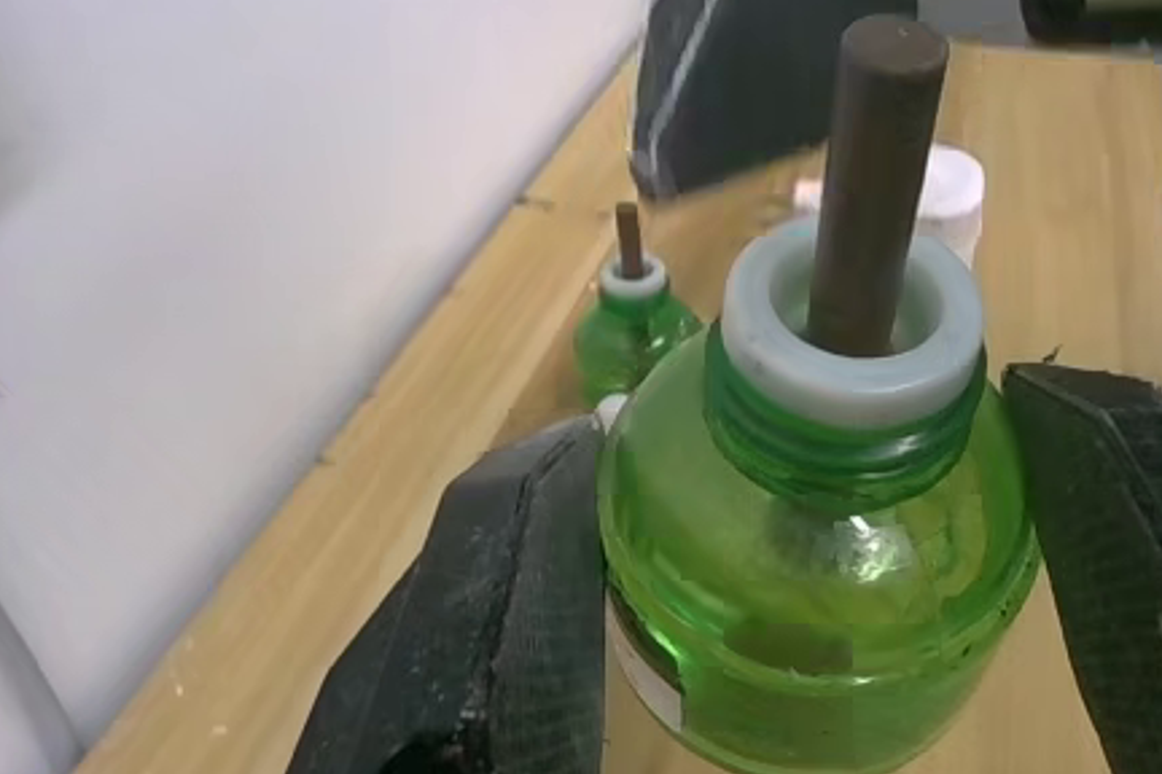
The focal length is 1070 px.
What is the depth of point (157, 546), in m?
0.294
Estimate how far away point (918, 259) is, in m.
0.089
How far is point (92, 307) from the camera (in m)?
0.255
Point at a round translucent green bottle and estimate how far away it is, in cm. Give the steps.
Location: (821, 552)
Endpoints: (607, 543), (1021, 463)
Apparent size = sqrt((1021 - 607)^2 + (543 - 463)^2) = 422 px
Actual size: about 3.8 cm
Depth = focal length * actual size / apparent size = 1070 * 3.8 / 422 = 9.6 cm
